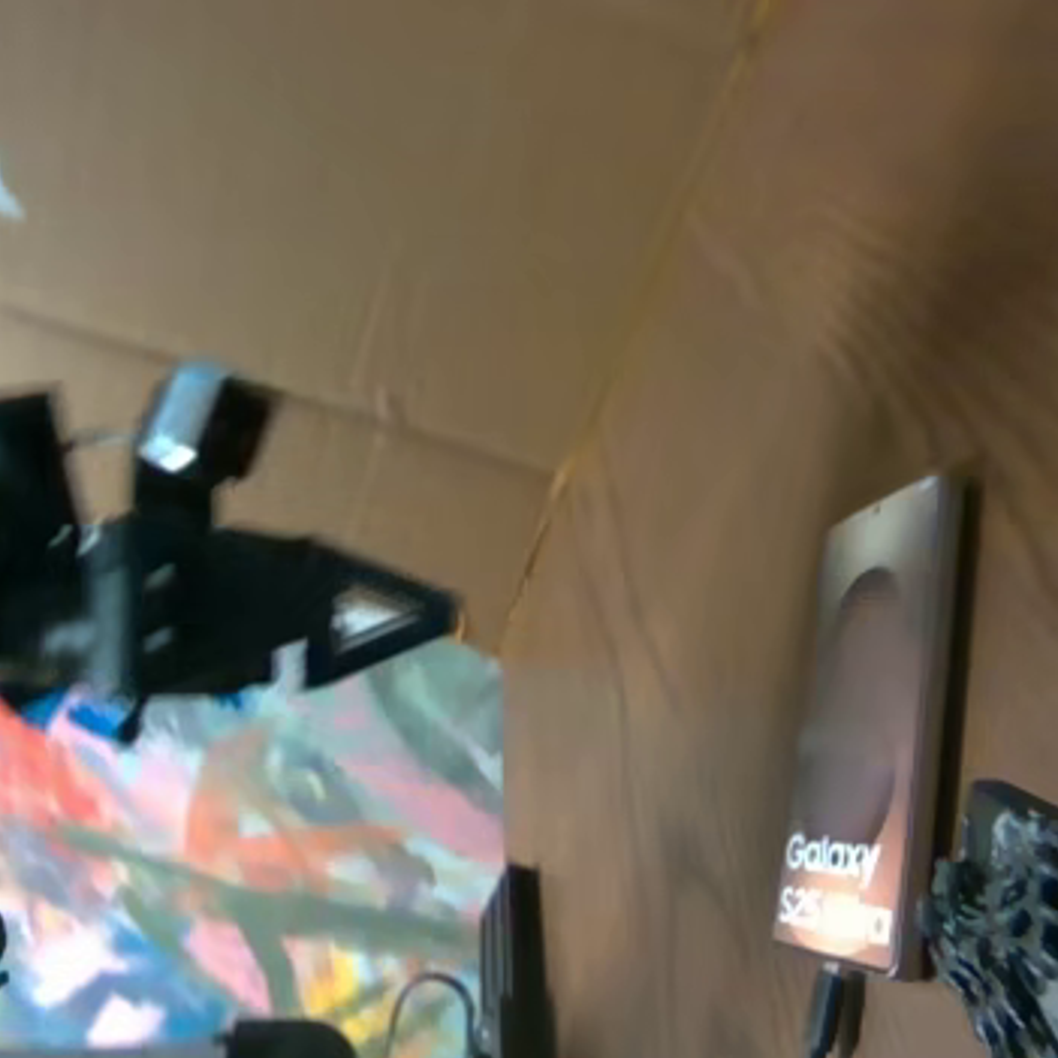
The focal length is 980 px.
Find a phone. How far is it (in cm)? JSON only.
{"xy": [857, 869], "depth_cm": 30.4}
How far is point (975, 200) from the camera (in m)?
0.365
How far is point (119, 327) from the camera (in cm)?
87.1
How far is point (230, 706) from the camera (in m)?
1.083
